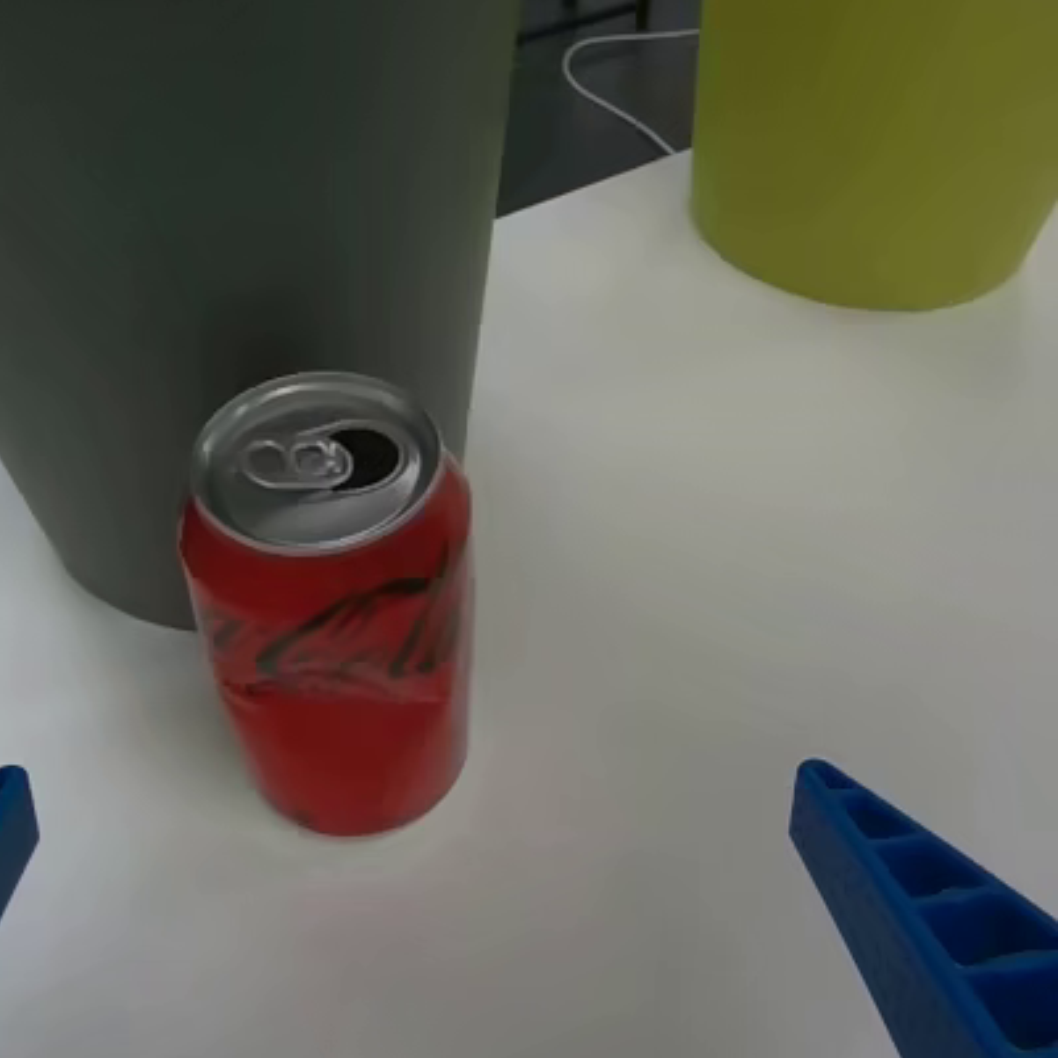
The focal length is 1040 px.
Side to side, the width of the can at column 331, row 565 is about 6.2cm.
